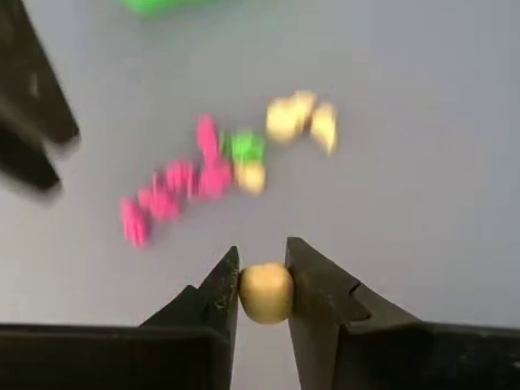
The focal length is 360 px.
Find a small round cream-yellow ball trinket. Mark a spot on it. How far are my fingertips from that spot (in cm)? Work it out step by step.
Where the fingertips would meet: pixel (248, 258), depth ≈ 11.0 cm
Small round cream-yellow ball trinket: pixel (266, 292), depth ≈ 8.9 cm
Forward = object depth − fingertip depth = 8.9 − 11.0 = -2.1 cm
Right of the fingertips ≈ 0.3 cm
Down from the fingertips ≈ 0.5 cm
Distance = √(forward² + right² + down²) = √((-2.1)² + 0.3² + 0.5²) = 2.2 cm
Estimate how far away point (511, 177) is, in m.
0.196
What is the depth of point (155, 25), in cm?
33.2
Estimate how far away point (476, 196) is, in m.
0.200
